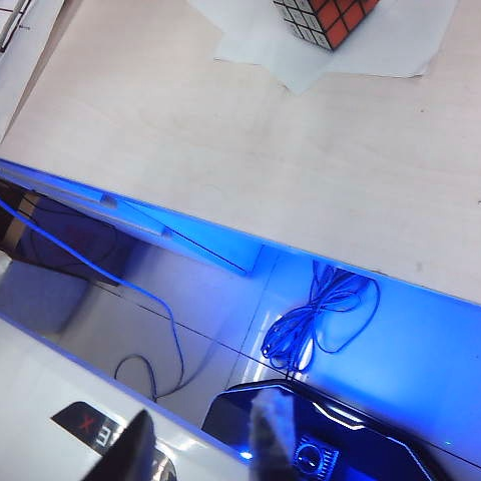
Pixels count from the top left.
Prompt: Which way, up or down in the wrist camera picture, should the jaws move so they point straight at the cube?
Response: up

Prompt: Approach-axis distance from fingertips to the cube, please.
Response: 0.334 m

Prompt: To get my fingers lined up with the cube, which way and how far do I move sideways?
Response: right by 0.065 m

